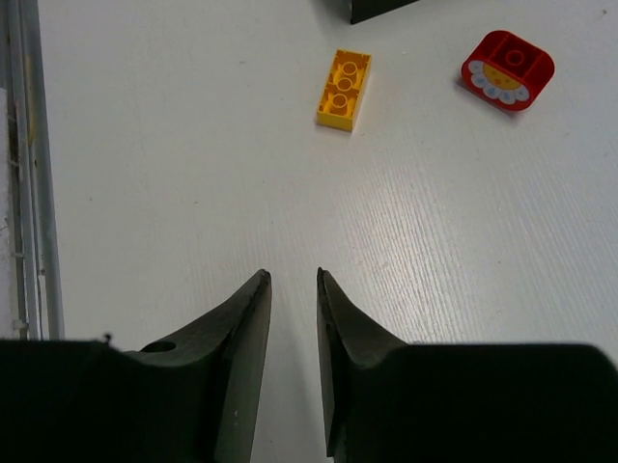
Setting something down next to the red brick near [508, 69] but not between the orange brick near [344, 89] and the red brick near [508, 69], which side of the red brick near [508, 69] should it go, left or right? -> right
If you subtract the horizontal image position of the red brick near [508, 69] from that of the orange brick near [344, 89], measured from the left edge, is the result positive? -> no
